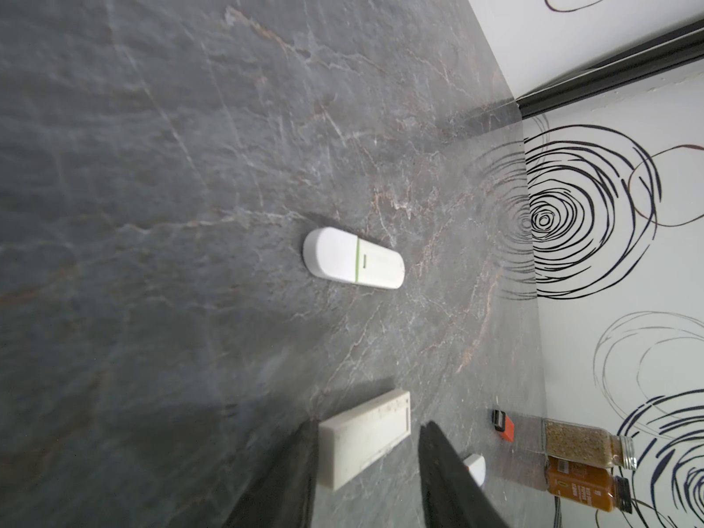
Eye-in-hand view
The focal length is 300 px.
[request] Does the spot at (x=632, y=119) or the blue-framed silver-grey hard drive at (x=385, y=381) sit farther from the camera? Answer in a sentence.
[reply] I'd need a view that shows the blue-framed silver-grey hard drive, and this one doesn't.
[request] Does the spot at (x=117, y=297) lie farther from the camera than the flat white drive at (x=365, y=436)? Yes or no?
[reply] no
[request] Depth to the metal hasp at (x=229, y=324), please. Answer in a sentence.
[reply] This image doesn't seem to have a metal hasp in it.
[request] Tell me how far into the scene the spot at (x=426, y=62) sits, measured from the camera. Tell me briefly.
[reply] Maybe 8.0 in.
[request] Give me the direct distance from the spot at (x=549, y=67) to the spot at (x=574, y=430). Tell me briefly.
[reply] The distance is about 22.6 in.
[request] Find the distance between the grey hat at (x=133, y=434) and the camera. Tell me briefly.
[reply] This photo doesn't show any grey hat.
